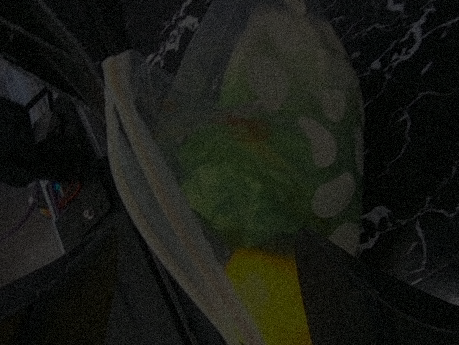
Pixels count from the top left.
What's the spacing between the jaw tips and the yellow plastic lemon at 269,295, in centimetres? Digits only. 11.8
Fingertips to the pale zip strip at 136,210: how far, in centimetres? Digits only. 2.9
